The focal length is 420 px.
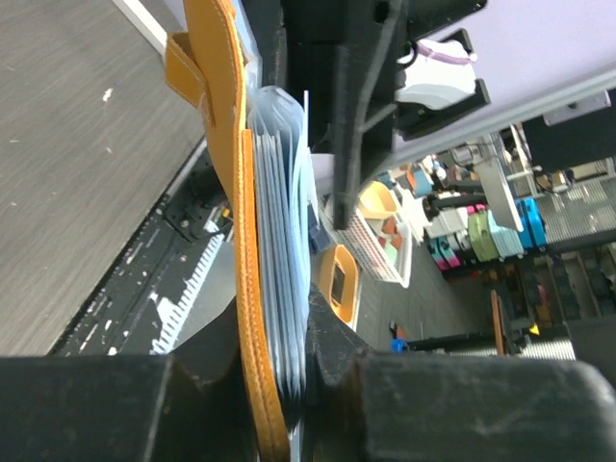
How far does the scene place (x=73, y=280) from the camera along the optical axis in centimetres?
46.8

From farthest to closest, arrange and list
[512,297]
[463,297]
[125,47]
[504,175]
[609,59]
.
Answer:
[463,297]
[512,297]
[504,175]
[609,59]
[125,47]

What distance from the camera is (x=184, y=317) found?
593mm

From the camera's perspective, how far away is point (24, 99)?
1.563ft

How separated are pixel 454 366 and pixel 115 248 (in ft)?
1.837

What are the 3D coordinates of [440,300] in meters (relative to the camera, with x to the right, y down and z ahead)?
(1.625, 0.862, 5.226)

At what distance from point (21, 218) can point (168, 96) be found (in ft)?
1.134

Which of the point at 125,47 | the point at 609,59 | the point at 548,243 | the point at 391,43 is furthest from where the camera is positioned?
the point at 548,243

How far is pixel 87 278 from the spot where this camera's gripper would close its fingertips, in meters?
0.421

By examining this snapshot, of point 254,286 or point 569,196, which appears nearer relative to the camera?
point 254,286

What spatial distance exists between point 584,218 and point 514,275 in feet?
3.352

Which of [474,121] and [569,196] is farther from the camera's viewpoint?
[569,196]

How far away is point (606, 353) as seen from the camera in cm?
270.1

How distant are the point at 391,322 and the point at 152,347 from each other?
3.363m

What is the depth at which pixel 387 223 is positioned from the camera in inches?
48.17

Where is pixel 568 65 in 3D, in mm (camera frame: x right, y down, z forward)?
(452, -288, 747)

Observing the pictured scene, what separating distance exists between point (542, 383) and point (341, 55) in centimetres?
13.9

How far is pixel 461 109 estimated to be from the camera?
0.496m

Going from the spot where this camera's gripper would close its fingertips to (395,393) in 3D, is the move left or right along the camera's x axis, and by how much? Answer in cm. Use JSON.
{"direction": "right", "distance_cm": 1.8}

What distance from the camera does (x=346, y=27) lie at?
0.153 metres

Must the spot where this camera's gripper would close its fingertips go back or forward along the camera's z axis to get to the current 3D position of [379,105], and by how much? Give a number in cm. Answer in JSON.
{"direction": "forward", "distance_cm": 3.8}

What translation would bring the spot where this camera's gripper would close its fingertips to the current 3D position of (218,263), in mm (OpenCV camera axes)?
(-139, 35, 537)

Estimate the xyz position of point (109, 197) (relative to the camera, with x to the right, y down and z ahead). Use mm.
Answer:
(-267, -45, 541)

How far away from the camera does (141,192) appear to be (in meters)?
0.589

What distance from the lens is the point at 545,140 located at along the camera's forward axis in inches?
37.21

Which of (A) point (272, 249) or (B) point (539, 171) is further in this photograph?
(B) point (539, 171)
